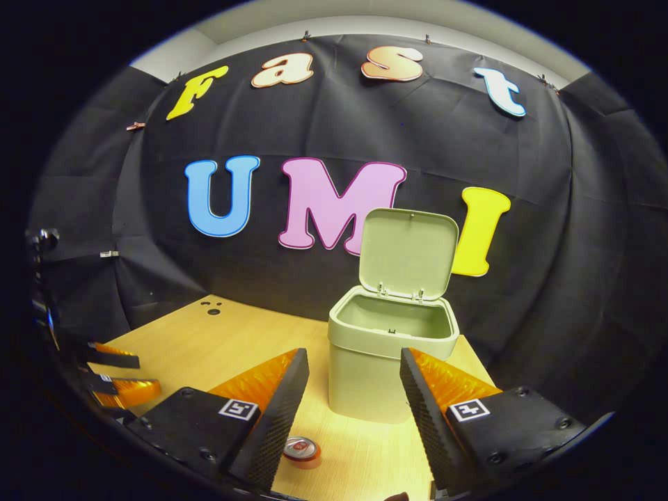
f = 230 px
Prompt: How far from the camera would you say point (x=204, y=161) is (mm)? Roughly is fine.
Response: About 614 mm.

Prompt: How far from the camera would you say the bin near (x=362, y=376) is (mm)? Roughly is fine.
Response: About 303 mm.

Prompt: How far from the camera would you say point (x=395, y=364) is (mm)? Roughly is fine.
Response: About 277 mm.

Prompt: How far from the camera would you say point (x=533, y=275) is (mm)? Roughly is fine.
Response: About 517 mm.

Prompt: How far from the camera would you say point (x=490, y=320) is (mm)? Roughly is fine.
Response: About 613 mm.

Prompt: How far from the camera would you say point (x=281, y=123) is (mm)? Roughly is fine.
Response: About 572 mm.

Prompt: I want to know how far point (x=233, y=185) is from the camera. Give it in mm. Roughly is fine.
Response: Depth: 639 mm.

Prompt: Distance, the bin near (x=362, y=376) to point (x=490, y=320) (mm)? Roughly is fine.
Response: The distance is about 605 mm.

